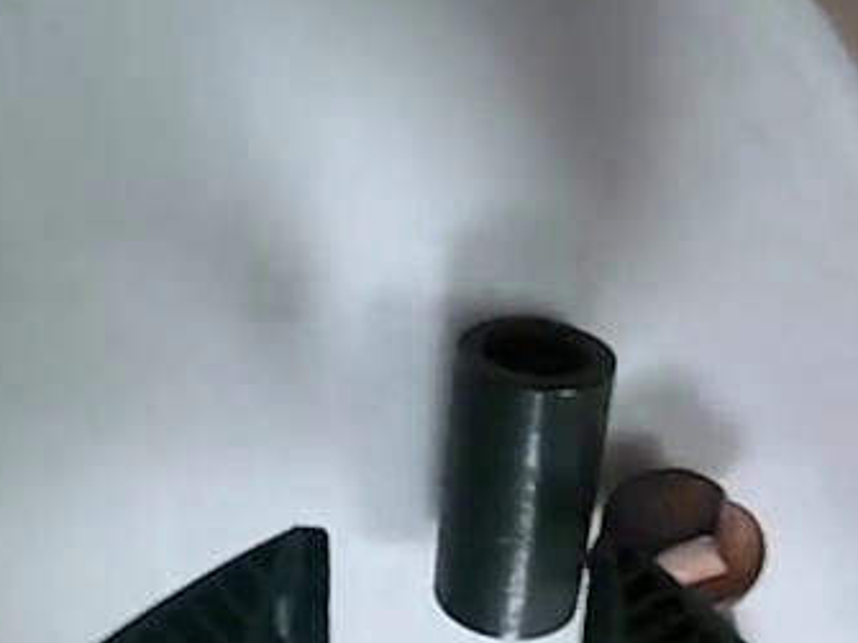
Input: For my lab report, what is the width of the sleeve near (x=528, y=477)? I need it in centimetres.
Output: I'd estimate 1.7 cm.
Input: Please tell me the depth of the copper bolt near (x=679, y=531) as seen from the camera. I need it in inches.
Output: Roughly 5.2 in from the viewpoint.
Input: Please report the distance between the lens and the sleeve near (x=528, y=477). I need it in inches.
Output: The depth is 4.6 in.
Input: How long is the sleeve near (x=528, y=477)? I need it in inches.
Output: Somewhere around 1.4 in.
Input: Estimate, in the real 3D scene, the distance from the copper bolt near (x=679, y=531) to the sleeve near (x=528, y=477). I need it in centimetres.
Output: About 2.5 cm.
